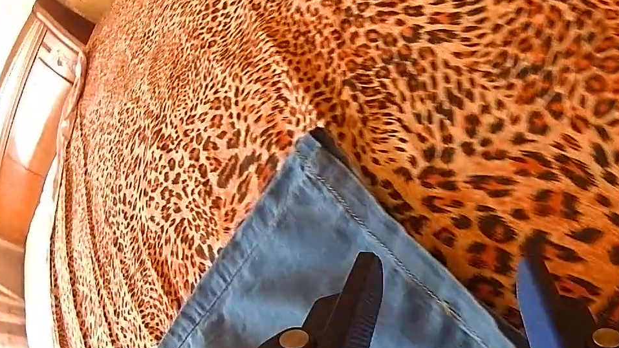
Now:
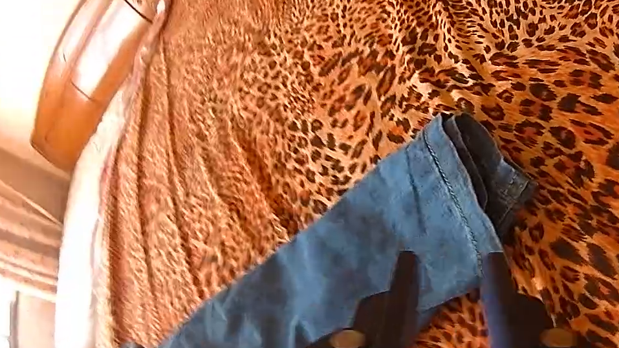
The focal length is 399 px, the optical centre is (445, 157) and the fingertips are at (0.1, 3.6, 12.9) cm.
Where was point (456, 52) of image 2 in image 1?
[372, 167]
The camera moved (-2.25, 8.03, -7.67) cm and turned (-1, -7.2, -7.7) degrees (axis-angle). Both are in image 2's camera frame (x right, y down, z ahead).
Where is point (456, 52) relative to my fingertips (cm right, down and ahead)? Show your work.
In image 1: (372, 167)
Lens distortion: small
Without the rotation = (372, 167) rotated by (1, 7.2, 7.7) degrees = (423, 154)
Parallax in y = 154 − 52 = 102 px
Pixels from centre = 154 − 157 = -3 px
Depth = (focal length × move down − pixels from centre × move ahead) / parallax = (399 × 8.03 − (-3) × (-7.67)) / 102 = (3203.97 − 23.01) / 102 = 3180.96 / 102 = 31.2 cm
Right of the camera ≈ 0.9 cm
Down from the camera ≈ -8.4 cm
Offset = (right, down, depth) − fingertips = (0.9, -8.4, 31.2) − (0.1, 3.6, 12.9) = (0.8, -12.0, 18.3) cm
If I closed now, would that point be between the fingertips? no
